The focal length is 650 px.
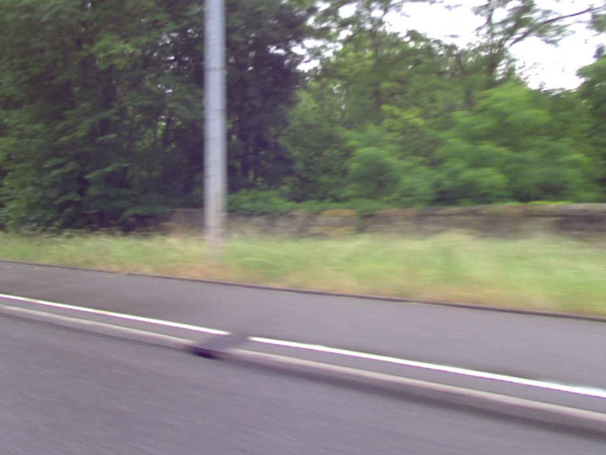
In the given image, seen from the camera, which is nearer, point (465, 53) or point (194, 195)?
point (465, 53)

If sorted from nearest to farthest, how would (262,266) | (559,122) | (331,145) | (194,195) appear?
(262,266) < (559,122) < (194,195) < (331,145)

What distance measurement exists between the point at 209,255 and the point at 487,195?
653 cm

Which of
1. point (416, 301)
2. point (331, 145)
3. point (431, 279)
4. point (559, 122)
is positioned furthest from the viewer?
point (331, 145)

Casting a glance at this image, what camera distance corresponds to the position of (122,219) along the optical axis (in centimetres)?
1845

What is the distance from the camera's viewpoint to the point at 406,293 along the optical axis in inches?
336

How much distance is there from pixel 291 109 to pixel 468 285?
13663 mm

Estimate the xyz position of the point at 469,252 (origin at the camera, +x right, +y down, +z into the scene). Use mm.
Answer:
(2443, 345, 9893)

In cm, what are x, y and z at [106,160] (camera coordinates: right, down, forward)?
(-548, -180, 1780)

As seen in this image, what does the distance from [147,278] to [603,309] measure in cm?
716

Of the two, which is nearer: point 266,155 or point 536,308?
point 536,308

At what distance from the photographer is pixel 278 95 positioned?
20.8 metres

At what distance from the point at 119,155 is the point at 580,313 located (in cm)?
1419

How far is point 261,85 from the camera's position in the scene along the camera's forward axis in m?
20.0

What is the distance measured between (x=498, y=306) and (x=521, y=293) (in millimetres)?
521

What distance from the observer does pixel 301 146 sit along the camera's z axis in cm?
2252

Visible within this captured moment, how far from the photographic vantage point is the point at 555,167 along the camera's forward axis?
14.5m

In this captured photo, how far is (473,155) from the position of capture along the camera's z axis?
13522 millimetres

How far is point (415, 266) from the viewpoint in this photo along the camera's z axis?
10.3 meters

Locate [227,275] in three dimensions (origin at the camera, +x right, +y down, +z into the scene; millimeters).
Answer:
(-1246, 745, 10633)

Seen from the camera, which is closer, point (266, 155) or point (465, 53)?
point (465, 53)

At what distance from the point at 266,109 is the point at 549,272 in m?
12.9

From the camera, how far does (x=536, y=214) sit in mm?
12446
